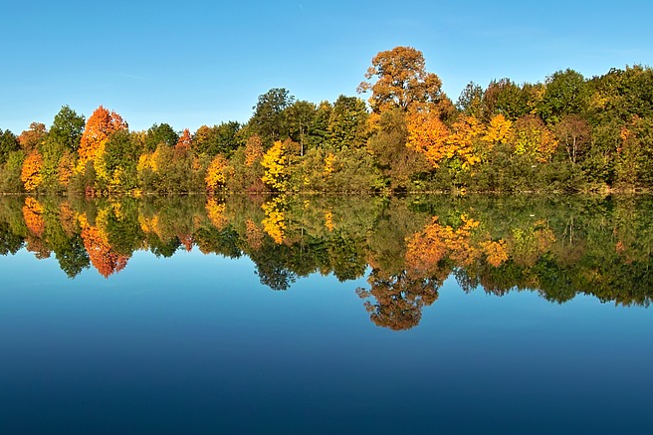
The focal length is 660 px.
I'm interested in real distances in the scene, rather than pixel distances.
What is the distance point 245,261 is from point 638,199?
37330 mm

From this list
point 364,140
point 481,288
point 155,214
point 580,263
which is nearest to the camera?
point 481,288

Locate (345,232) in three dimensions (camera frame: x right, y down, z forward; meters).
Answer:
(0.67, 0.62, 26.63)

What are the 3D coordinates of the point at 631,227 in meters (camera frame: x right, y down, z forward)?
(11.69, 0.45, 27.68)

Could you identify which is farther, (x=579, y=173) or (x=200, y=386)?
(x=579, y=173)

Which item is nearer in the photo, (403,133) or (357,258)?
(357,258)

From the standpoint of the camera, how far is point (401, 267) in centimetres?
1727

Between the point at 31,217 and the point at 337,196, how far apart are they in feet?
86.6

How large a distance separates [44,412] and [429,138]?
177 ft

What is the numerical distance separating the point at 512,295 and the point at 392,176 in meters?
44.6

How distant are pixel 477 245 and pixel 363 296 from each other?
8.89 metres

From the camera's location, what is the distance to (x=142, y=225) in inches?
1262

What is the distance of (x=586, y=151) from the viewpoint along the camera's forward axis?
57.8 metres

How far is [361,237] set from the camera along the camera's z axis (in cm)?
2446

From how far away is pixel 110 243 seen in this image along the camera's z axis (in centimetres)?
2420

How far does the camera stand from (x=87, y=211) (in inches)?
1843

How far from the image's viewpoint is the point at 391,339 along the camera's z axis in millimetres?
10317

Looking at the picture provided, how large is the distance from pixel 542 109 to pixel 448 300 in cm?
5679

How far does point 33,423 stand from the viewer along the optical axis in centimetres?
655

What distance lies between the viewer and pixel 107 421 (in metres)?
6.69

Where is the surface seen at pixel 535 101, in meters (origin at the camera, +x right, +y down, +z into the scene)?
(19.28, -10.89, 66.49)

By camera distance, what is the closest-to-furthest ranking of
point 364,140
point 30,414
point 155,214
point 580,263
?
point 30,414
point 580,263
point 155,214
point 364,140

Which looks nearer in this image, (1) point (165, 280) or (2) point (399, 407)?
(2) point (399, 407)
